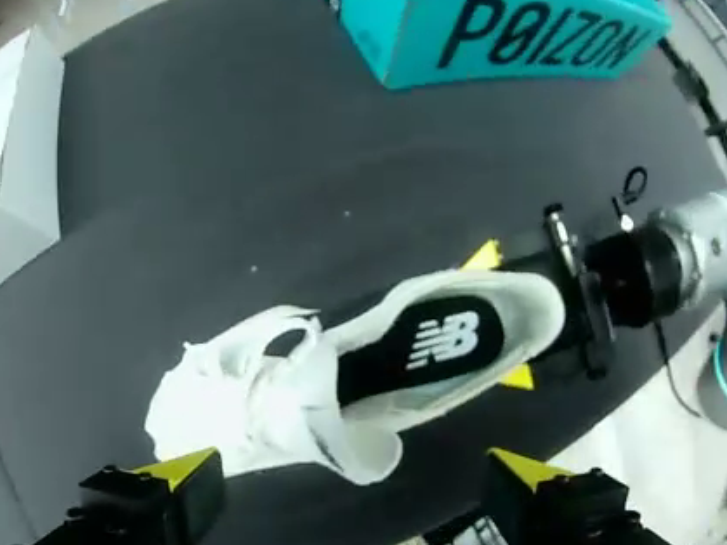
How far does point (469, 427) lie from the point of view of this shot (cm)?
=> 28.4 centimetres
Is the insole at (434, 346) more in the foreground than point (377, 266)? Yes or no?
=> Yes
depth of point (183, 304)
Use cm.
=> 27.8 centimetres
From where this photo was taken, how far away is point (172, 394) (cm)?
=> 21.3 centimetres
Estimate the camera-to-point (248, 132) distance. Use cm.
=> 31.7 centimetres
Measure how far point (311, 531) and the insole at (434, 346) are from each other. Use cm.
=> 19.0 centimetres
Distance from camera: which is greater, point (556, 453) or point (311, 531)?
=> Point (556, 453)
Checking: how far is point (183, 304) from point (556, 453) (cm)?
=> 37.1 centimetres
